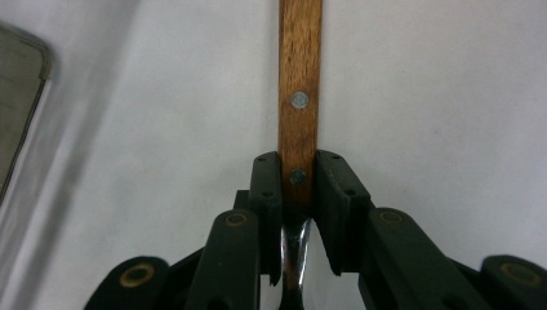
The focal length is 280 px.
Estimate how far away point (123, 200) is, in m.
0.112
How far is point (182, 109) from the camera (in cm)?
11.0
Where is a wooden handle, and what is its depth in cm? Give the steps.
Location: (298, 18)
Edges: (279, 102), (318, 103)
Size in pixels = sqrt((318 - 279)^2 + (103 - 102)^2) = 39 px
Actual size: about 1.2 cm
Distance = focal length * actual size / size in pixels = 280 * 1.2 / 39 = 8.6 cm
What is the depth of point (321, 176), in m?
0.084
